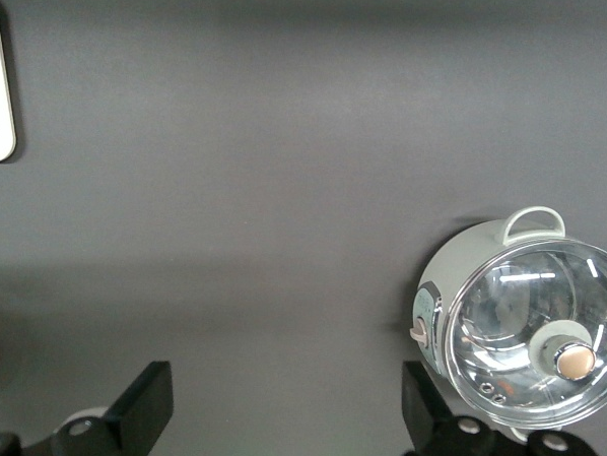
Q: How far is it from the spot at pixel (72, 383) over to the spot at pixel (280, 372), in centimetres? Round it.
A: 33
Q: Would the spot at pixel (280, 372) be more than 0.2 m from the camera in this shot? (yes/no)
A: yes
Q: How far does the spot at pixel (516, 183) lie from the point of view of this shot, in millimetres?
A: 550
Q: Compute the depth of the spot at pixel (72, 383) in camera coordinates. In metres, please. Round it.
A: 0.61
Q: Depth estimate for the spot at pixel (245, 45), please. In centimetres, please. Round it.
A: 52
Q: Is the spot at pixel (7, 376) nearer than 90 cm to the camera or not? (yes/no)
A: yes
